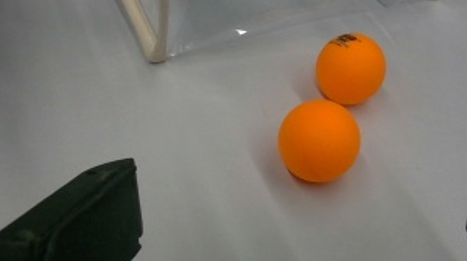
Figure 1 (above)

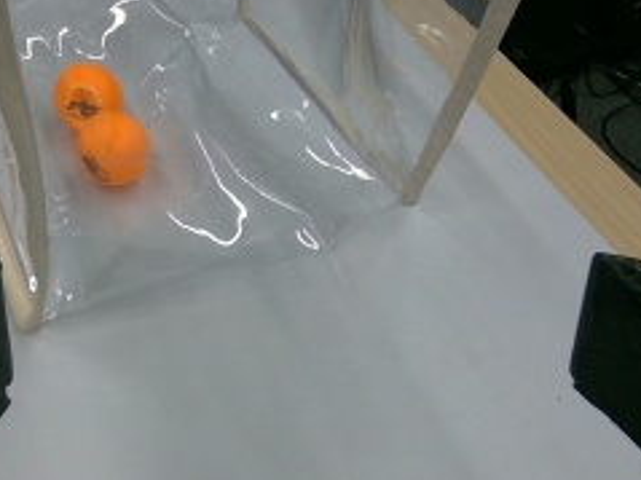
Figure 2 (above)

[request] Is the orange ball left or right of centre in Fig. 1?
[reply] right
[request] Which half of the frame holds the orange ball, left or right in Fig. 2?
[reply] left
